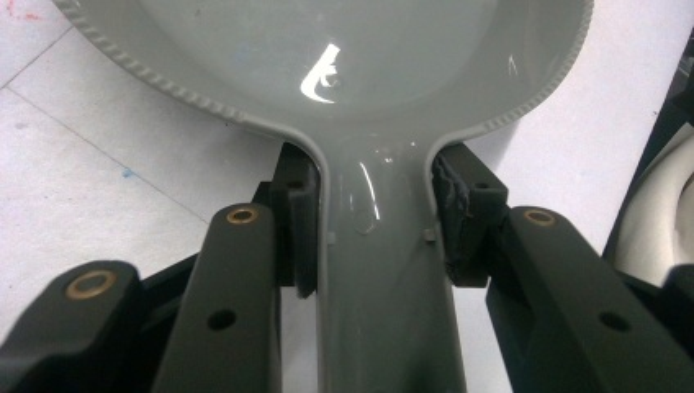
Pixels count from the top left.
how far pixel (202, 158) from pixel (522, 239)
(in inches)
approx. 3.6 in
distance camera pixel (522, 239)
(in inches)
approx. 2.8 in
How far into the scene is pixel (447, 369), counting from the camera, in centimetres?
approx. 7.5 cm
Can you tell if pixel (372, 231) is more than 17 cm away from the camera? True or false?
false
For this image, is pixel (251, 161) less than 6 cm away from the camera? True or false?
false
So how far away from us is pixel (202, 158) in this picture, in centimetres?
approx. 11.0 cm
